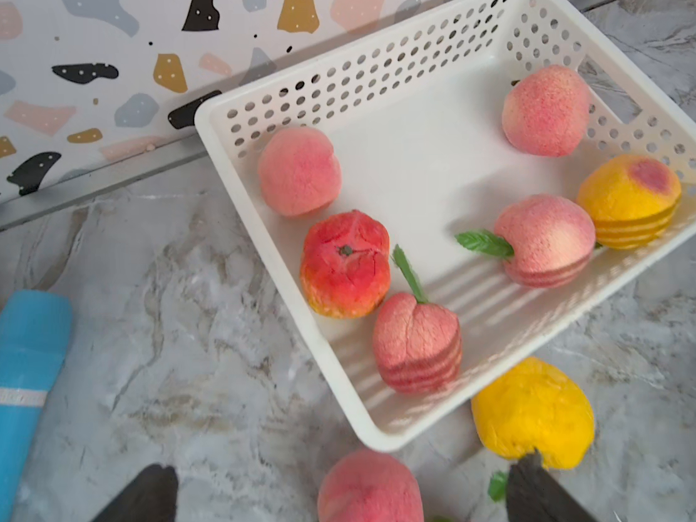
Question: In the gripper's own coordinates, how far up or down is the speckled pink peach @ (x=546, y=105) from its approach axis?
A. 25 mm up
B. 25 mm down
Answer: A

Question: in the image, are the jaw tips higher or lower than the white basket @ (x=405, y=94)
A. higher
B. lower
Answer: B

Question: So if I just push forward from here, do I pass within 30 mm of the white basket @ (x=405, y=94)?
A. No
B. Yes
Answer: A

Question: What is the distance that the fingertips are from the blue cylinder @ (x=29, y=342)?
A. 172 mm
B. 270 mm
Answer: B

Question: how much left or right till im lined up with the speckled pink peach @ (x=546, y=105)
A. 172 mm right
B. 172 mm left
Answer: A

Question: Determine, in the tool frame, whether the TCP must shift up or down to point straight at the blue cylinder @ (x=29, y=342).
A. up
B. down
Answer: B

